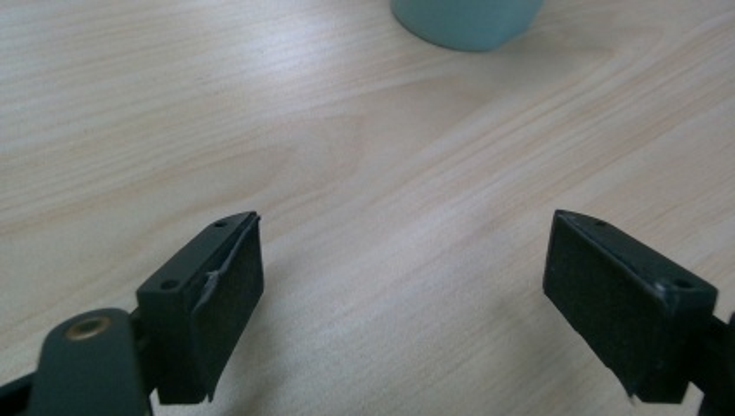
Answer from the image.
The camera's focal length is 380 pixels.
The surface at [39, 25] vs the surface at [0, 127], which is nearer the lens?

The surface at [0, 127] sits closer.

Estimate the camera's range to the surface at [649, 169]. Answer in inches.

Maybe 5.8 inches.

Judge whether the teal mug at [468, 23] lies more than 12 inches away from the camera. (yes/no)

no

I'd like to know the distance between the teal mug at [468, 23] and the surface at [266, 108]. Answer in inches.

Roughly 3.7 inches.

What's the distance to the surface at [266, 108] from the camera position? Answer in inches.

5.7 inches from the camera.

distance camera the surface at [591, 203]
Answer in inches.

Looks like 5.4 inches.

How far off is the surface at [416, 37] from whoever took this picture? Answer in inches.

Close to 7.0 inches.

Where along the depth axis is the surface at [624, 35], counting from the camera? Answer in inches.

It's 7.6 inches away.

